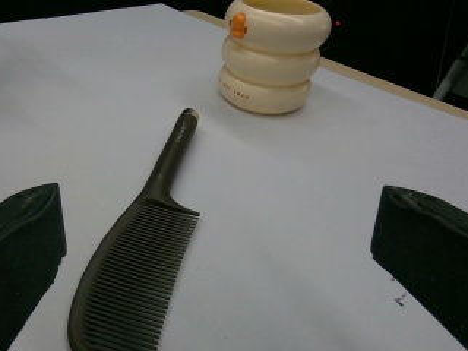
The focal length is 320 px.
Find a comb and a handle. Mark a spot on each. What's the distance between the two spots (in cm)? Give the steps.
Comb: at (119, 306), depth: about 16.8 cm
Handle: at (155, 190), depth: about 22.3 cm
Offset in the image plane: about 6.0 cm
Depth offset = 22.3 - 16.8 = 5.5 cm
Total distance = sqrt(offset in the image plane^2 + depth offset^2) = sqrt(6.0^2 + 5.5^2) = 8.1 cm
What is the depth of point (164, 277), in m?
0.182
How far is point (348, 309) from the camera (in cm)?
18.1
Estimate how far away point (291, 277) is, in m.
0.194
